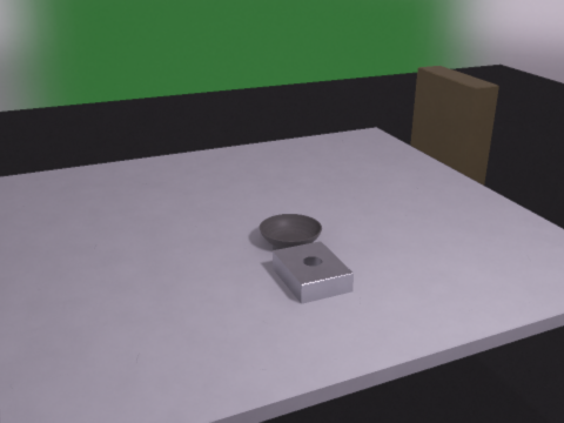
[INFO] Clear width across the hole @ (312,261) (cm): 3.5 cm
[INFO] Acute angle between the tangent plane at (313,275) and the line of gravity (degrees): 89°
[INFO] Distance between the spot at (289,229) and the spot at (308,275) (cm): 23.5 cm
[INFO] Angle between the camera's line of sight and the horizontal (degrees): 25°
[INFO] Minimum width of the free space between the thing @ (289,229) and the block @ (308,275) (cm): 2.0 cm
